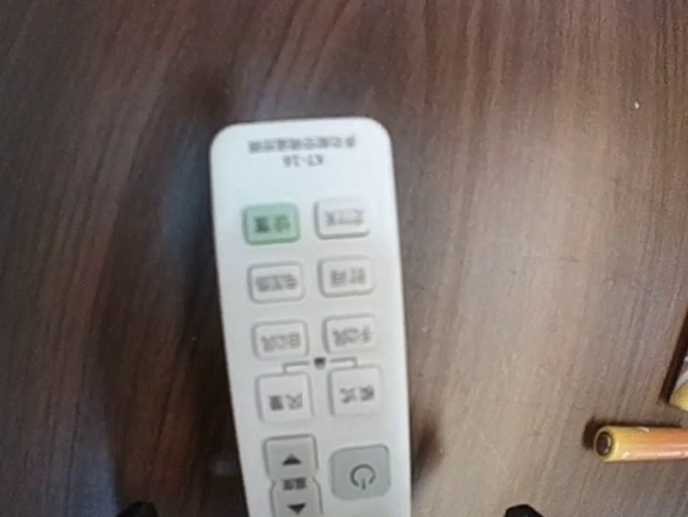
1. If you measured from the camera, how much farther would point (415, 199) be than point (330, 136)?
Around 2.3 cm
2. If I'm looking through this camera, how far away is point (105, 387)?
Around 10.1 cm
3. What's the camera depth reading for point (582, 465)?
Around 11.9 cm
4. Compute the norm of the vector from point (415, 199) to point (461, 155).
Around 1.7 cm
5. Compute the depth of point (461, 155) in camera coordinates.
Around 11.3 cm
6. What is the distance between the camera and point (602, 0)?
Around 12.0 cm
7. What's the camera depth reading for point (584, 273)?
Around 11.8 cm
